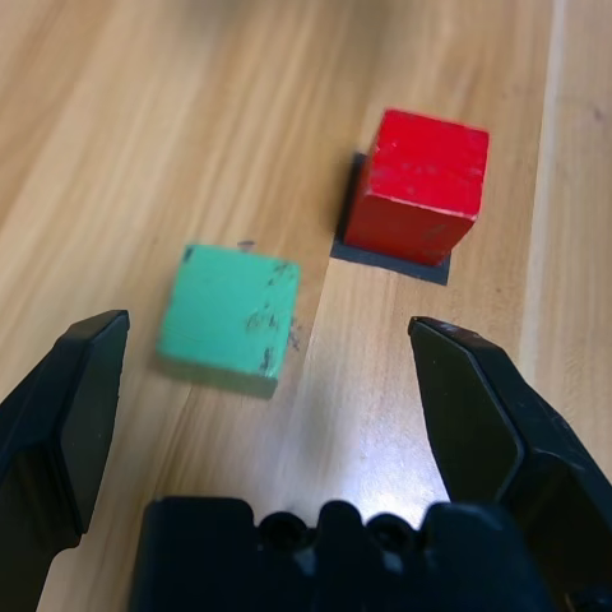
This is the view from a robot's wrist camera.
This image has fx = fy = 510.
Q1. What does the red block at (417, 204) measure across (cm)? Round it.
A1. The estimated width of the red block at (417, 204) is 4 cm.

Q2. What does the green block at (230, 315) measure across (cm)? Round it.
A2. The estimated width of the green block at (230, 315) is 4 cm.

Q3. Distance from the green block at (230, 315) to the red block at (417, 204) (cm)? Round it.
A3. The distance of the red block at (417, 204) from the green block at (230, 315) is about 7 cm.

Q4. How far does the camera sit from the green block at (230, 315) (cm)? Round it.
A4. The camera's distance to the green block at (230, 315) comes out to 15 cm.

